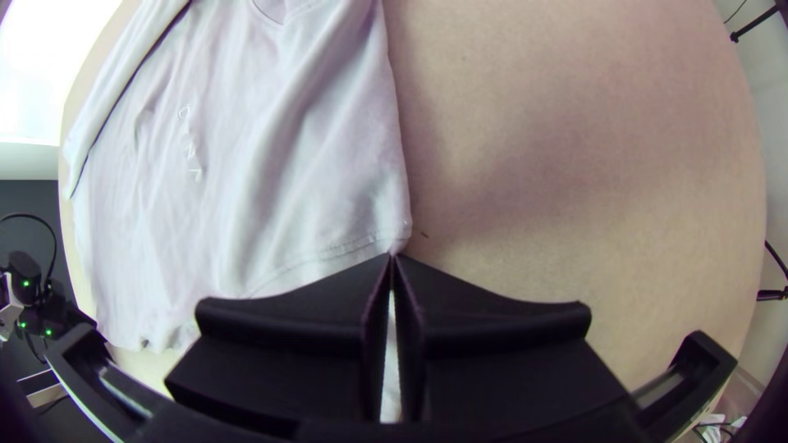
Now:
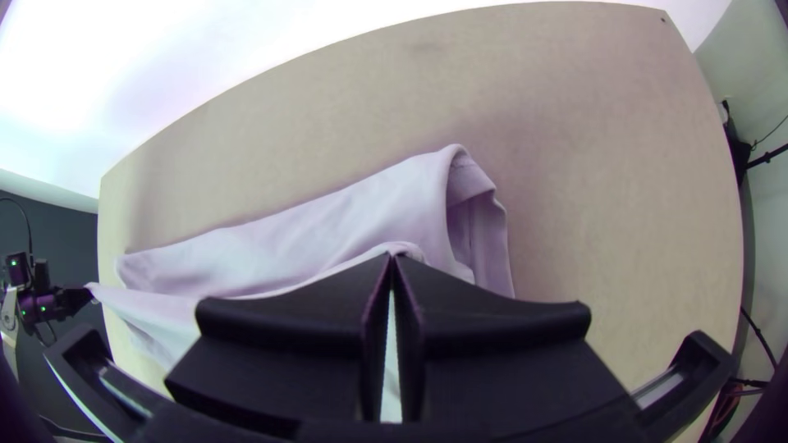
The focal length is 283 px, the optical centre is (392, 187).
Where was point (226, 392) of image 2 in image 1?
on the gripper
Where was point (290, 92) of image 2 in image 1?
out of view
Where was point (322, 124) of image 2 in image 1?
out of view
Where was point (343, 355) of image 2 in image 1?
on the gripper
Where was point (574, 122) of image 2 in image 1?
out of view
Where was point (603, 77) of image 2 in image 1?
out of view
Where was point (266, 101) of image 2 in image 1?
out of view
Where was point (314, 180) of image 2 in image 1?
out of view
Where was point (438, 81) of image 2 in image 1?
out of view
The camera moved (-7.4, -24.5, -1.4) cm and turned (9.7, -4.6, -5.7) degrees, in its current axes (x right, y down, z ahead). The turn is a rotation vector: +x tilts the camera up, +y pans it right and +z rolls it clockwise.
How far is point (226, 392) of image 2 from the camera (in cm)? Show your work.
Same point in image 1: it moves with the camera, so can't triangulate
Estimated depth ≈ 2.6 cm
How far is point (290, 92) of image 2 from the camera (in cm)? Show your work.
Same point in image 1: out of view, so can't triangulate
Estimated depth ≈ 26.4 cm
